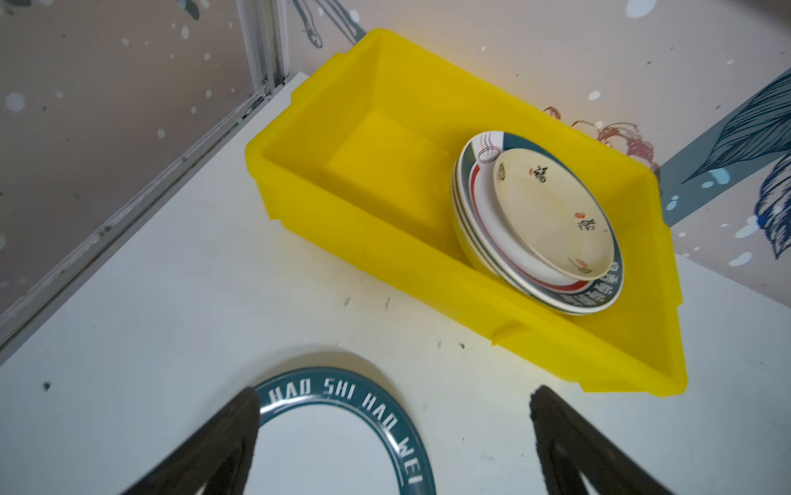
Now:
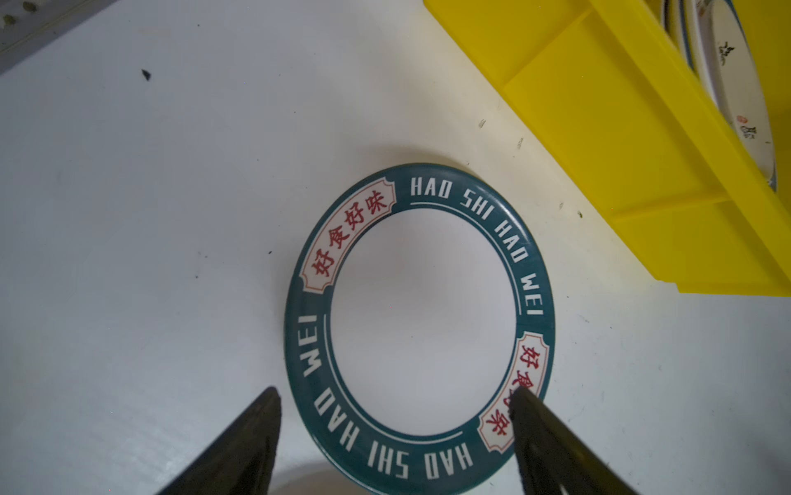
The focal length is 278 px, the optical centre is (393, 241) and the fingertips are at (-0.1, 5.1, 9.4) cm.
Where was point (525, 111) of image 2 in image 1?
[383, 277]
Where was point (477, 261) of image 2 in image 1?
[353, 440]
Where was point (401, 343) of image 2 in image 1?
out of view
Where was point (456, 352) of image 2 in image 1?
out of view
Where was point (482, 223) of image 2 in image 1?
[348, 403]
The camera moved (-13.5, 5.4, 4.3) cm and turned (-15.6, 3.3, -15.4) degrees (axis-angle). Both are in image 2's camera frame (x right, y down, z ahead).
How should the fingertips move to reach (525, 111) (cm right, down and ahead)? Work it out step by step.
Same point in image 1: (383, 277)
Lens distortion: small
Corrected for the turn = (383, 277) rotated by (15.6, -3.3, 15.4) degrees = (368, 196)
Parallax in x = 368 - 525 = -157 px
Pixels from centre = 368 - 393 = -25 px
Depth = (focal length × move right - pixels from centre × move ahead) / parallax = (278 × (-13.5) - (-25) × 4.3) / (-157) = (-3753 - (-107.5)) / (-157) = -3645.5 / (-157) = 23.2 cm
Right of the camera ≈ 11.0 cm
Down from the camera ≈ -10.1 cm
From the fingertips = (right, down, depth) - fingertips = (11.0, -10.1, 23.2) - (-0.1, 5.1, 9.4) = (11.1, -15.2, 13.8) cm
Would closing now pinch that exact spot? no
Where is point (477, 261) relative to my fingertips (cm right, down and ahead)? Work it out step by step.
Same point in image 1: (353, 440)
Lens distortion: small
Corrected for the turn = (353, 440) rotated by (15.6, -3.3, 15.4) degrees = (307, 328)
Parallax in x = 307 - 477 = -170 px
Pixels from centre = 307 - 393 = -86 px
Depth = (focal length × move right - pixels from centre × move ahead) / parallax = (278 × (-13.5) - (-86) × 4.3) / (-170) = (-3753 - (-369.8)) / (-170) = -3383.2 / (-170) = 19.9 cm
Right of the camera = (x - centre x) × depth / focal length = (477 - 393) × 19.9 / 278 = 6.0 cm
Down from the camera = (y - centre y) × depth / focal length = (261 - 241) × 19.9 / 278 = 1.4 cm
From the fingertips = (right, down, depth) - fingertips = (6.0, 1.4, 19.9) - (-0.1, 5.1, 9.4) = (6.1, -3.7, 10.5) cm
Would closing now pinch that exact spot? no
